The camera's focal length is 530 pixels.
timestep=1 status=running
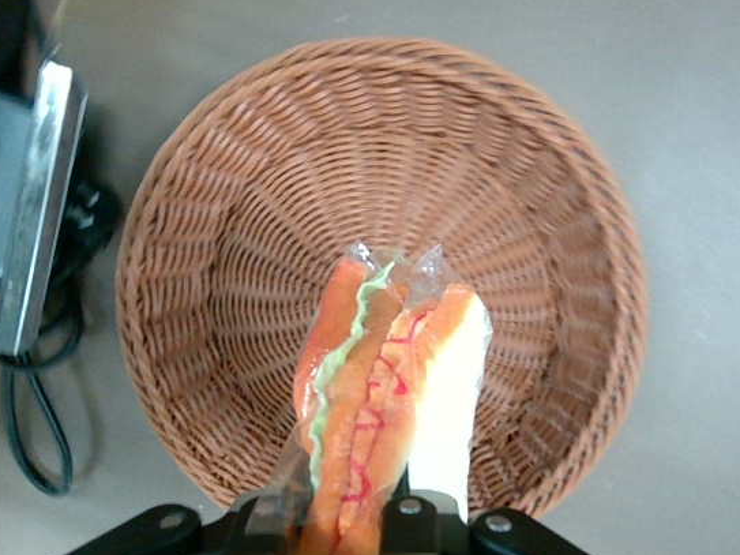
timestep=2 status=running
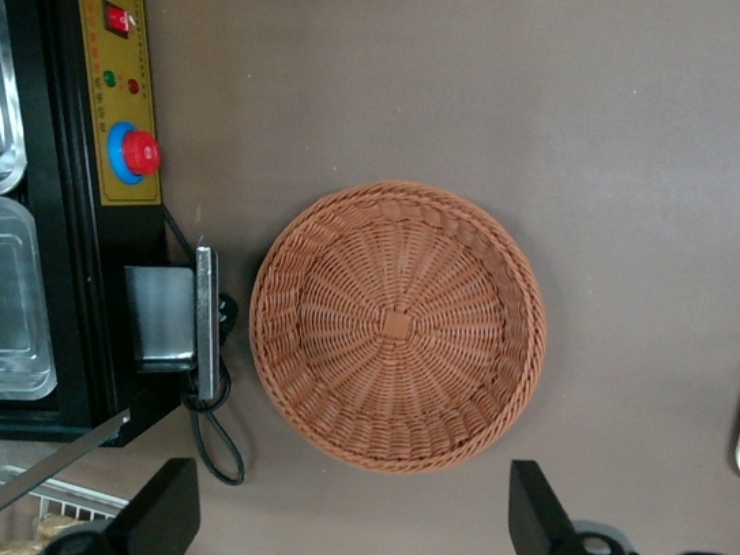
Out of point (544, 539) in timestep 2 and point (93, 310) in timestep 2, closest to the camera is point (544, 539) in timestep 2.
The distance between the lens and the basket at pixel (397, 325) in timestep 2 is 548 mm.
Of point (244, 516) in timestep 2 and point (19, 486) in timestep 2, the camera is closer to point (19, 486) in timestep 2.
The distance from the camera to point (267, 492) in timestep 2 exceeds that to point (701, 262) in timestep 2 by 124 mm.
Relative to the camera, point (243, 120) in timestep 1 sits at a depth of 295 mm.
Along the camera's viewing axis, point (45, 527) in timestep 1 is 406 mm out.
